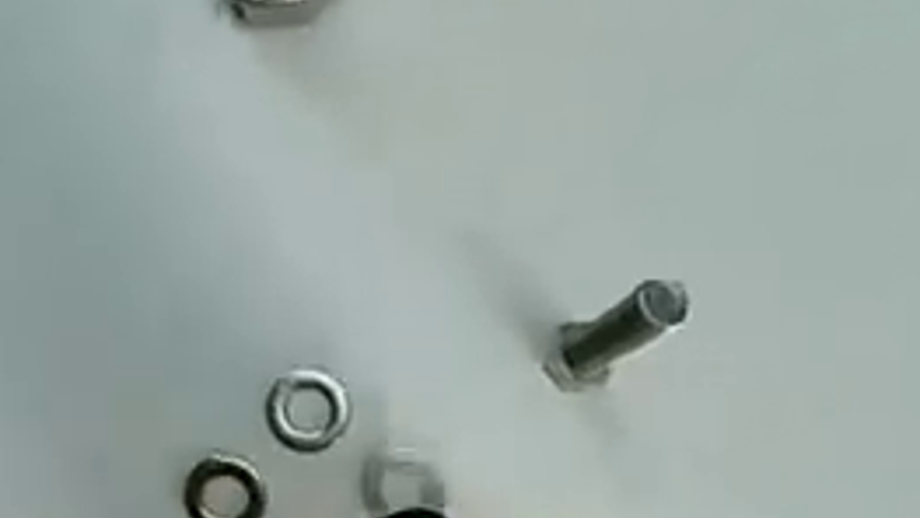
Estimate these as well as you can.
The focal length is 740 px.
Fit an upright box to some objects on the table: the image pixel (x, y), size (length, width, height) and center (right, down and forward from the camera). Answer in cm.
1. large silver bolt: [585, 351], [1.1, 1.1, 6.0], [2.9, 1.7, 14.7] cm

